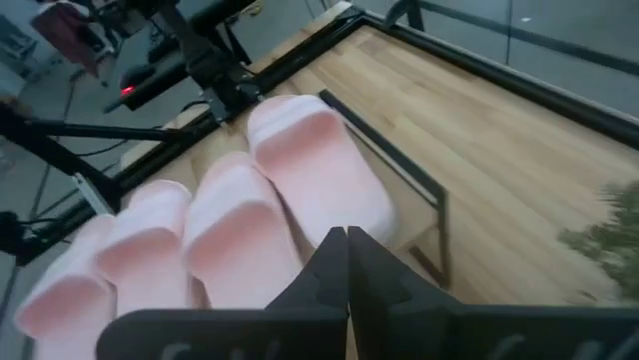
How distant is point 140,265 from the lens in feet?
1.090

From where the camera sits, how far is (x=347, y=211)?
0.873ft

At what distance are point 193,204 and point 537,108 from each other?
470 millimetres

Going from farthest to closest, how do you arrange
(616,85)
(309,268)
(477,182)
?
(616,85) → (477,182) → (309,268)

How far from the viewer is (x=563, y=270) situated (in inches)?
13.07

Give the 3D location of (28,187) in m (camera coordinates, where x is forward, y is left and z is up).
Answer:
(2.949, 2.656, -0.054)

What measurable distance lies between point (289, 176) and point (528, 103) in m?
0.381

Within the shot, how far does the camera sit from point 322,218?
10.68 inches

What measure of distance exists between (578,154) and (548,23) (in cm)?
179.8

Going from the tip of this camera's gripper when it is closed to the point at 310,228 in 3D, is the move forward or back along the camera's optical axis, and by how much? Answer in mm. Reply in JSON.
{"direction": "forward", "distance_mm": 161}

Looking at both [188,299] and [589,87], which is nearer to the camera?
[188,299]

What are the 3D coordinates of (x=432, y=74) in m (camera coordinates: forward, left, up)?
(0.587, -0.204, 0.193)

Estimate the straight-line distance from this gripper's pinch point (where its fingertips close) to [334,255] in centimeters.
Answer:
2.7

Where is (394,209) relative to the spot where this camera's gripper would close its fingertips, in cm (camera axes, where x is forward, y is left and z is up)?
(15.2, -5.0, -0.4)

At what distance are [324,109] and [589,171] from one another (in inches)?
12.71

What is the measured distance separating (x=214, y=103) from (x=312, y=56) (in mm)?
263

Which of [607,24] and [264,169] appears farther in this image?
[607,24]

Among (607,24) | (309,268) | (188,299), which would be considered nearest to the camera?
(309,268)

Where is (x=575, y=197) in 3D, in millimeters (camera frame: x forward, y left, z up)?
(369, -293, -18)

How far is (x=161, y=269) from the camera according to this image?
331 mm

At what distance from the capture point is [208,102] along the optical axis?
2.703 ft

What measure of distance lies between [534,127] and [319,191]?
34.1cm

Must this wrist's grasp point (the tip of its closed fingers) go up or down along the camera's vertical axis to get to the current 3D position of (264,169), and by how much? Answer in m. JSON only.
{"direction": "up", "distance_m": 0.030}

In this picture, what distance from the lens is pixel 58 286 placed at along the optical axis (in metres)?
0.325

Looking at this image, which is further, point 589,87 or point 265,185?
point 589,87

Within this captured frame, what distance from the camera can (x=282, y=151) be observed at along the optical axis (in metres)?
0.318

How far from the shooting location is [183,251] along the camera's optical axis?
278 millimetres
